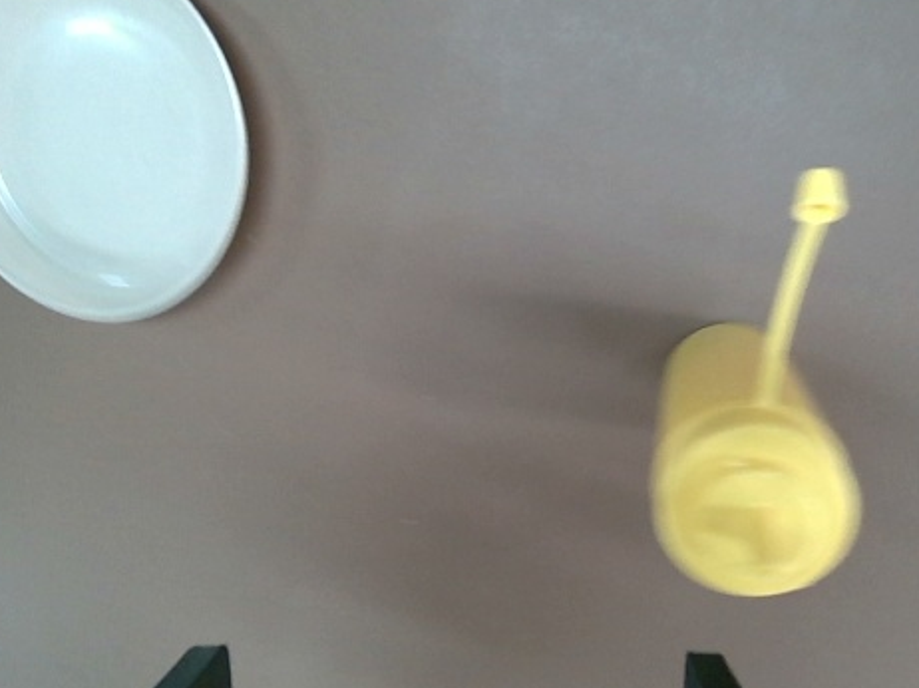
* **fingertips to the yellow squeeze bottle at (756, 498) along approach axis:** 0.079 metres
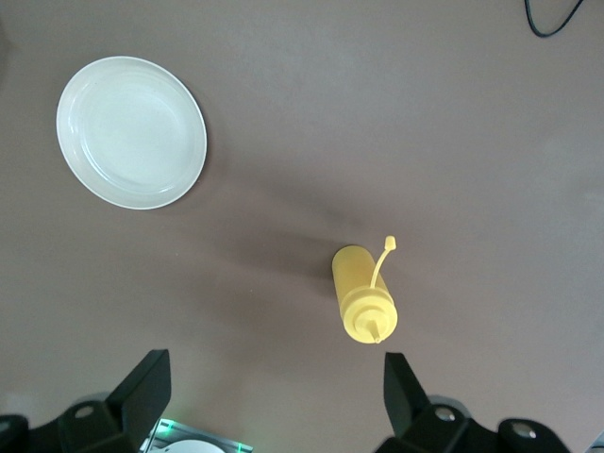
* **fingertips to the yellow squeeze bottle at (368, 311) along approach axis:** 0.232 metres
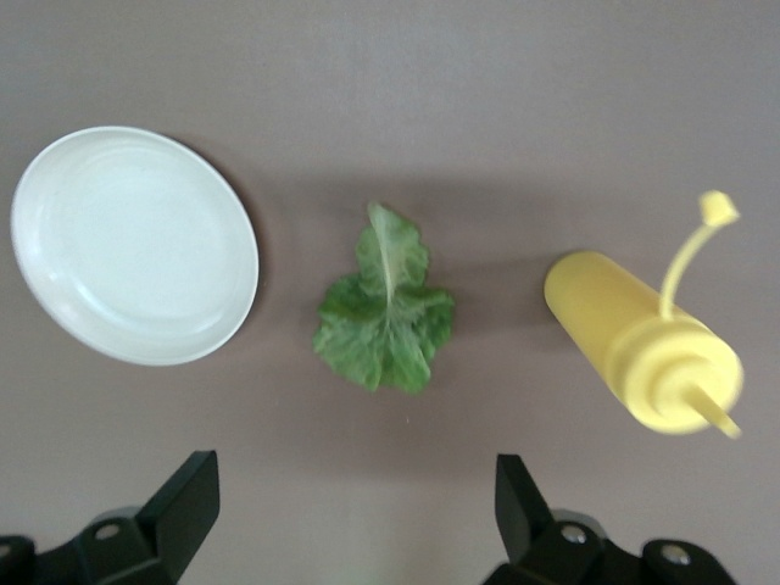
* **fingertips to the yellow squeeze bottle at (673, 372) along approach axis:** 0.081 metres
